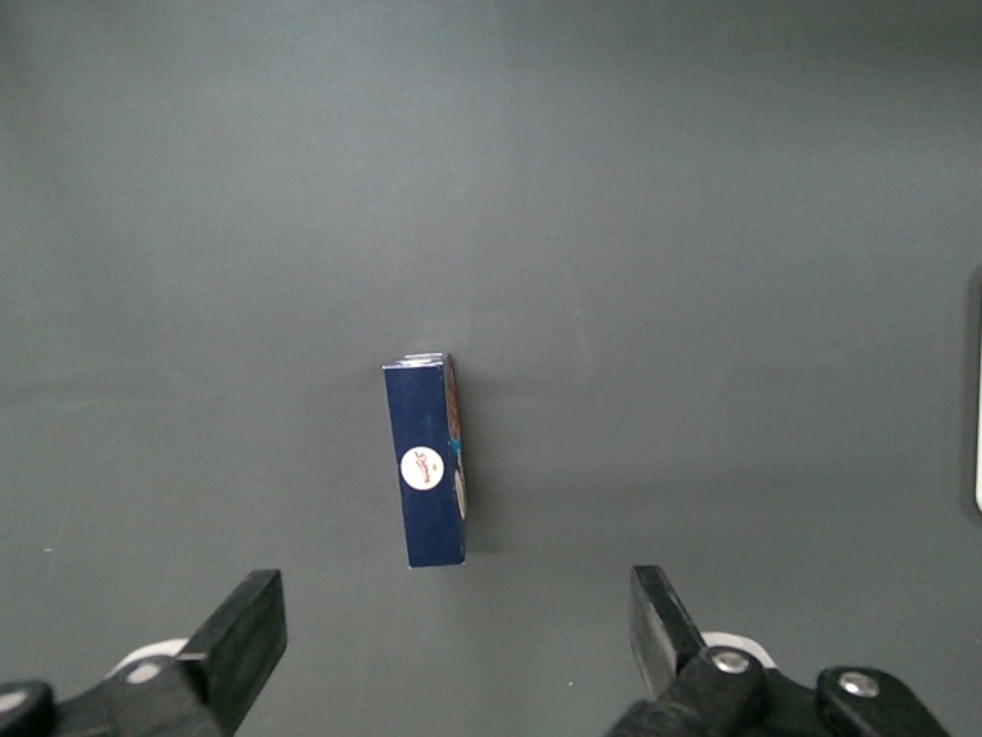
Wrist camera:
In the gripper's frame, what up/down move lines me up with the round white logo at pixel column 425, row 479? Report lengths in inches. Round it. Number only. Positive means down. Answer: 3
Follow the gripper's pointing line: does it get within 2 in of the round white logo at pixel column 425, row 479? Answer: No.
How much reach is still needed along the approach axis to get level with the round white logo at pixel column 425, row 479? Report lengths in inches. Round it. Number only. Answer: 11
